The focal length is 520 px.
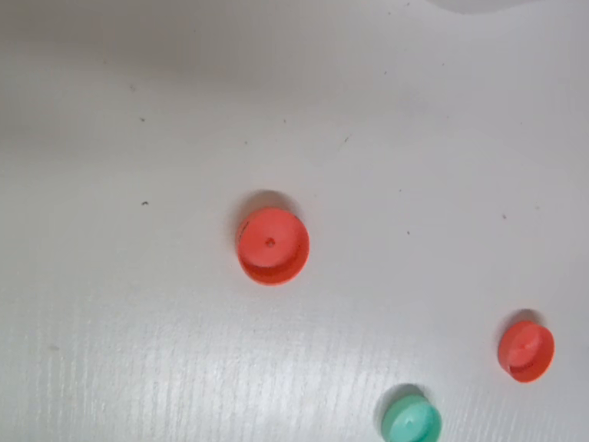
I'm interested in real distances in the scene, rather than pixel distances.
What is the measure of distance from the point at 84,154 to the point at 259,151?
5.7 centimetres

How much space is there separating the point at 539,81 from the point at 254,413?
17.2 cm

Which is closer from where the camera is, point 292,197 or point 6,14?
point 6,14

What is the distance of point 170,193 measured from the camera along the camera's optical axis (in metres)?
0.177

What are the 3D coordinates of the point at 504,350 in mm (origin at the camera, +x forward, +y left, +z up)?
(231, -98, -56)

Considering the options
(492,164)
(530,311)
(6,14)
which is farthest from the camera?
(530,311)

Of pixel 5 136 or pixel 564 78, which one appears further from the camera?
pixel 564 78

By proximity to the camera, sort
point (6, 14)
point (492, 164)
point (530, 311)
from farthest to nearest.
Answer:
point (530, 311) → point (492, 164) → point (6, 14)

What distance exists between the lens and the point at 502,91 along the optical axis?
0.674 ft

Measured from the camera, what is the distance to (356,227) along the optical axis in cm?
19.9

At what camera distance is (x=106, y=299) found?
0.585 feet

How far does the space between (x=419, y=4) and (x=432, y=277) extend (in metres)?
0.101

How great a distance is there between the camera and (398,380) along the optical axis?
8.61 inches

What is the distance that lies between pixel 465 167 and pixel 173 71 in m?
0.118

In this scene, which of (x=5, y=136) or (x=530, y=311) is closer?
(x=5, y=136)

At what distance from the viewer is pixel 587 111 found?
0.719 ft

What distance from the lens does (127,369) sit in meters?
0.185

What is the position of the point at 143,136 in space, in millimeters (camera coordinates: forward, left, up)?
(171, 49, 26)

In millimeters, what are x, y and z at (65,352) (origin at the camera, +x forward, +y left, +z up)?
(178, 77, -42)

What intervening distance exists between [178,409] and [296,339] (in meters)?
0.050

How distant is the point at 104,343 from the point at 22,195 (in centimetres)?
5.3

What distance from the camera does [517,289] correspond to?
22.8 centimetres

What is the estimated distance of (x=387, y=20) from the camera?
18.7 centimetres
